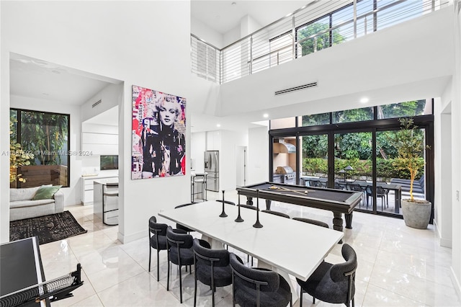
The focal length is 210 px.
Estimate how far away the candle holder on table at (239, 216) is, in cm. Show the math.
Edges: (238, 191), (238, 222)
Actual span: about 39.5 cm
Span in pixels = 222 - 191 = 31 px
Depth = focal length * actual span / span in pixels = 210 * 39.5 / 31 = 267.6 cm
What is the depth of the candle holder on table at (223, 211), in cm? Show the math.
Edges: (224, 190), (221, 217)
Actual span: about 38.2 cm
Span in pixels = sqrt((224 - 221)^2 + (217 - 190)^2) = 27 px
Depth = focal length * actual span / span in pixels = 210 * 38.2 / 27 = 297.1 cm
